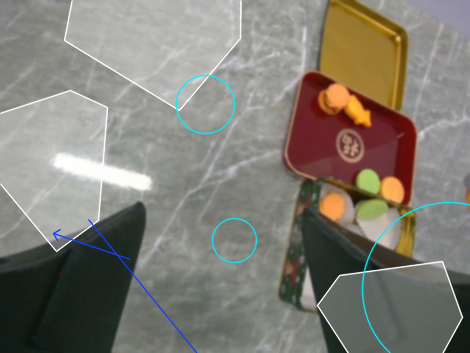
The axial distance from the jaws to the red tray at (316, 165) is 21 cm.
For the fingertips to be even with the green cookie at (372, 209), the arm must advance 15 cm.
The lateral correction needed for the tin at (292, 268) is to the right.
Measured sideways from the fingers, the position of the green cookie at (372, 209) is 21 cm to the right.
